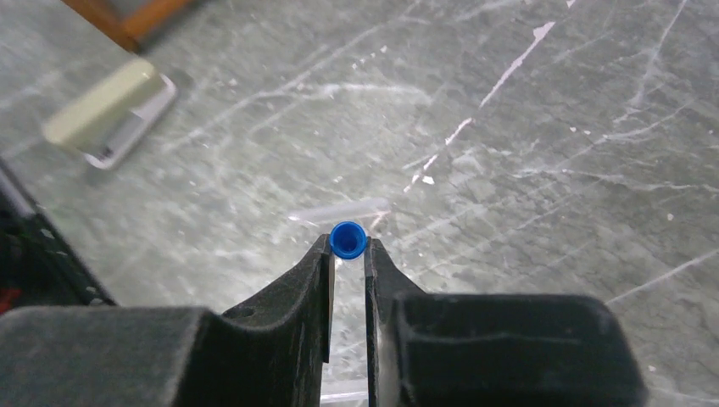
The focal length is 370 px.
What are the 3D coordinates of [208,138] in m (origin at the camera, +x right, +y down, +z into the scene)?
(-0.145, -0.058, 0.337)

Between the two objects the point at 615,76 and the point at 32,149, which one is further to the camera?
the point at 32,149

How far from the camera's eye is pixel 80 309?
3.5cm

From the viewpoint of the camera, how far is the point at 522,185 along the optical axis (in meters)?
0.29

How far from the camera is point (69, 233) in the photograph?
0.34m

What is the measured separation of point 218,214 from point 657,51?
38.9 cm

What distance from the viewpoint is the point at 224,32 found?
1.180 feet

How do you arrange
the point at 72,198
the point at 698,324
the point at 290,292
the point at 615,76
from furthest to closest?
the point at 72,198 > the point at 615,76 > the point at 698,324 > the point at 290,292

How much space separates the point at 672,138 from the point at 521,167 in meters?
0.11

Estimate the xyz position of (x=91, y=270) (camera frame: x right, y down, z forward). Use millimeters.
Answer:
(-245, 61, 325)

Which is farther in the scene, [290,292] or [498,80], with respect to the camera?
[498,80]

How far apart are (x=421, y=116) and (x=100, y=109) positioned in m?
0.27

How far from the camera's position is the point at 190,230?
31.9cm

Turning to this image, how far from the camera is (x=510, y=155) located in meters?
0.29

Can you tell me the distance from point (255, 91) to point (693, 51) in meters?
0.37

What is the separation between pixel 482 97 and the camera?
30.8 cm

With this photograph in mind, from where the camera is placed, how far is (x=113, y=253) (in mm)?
325

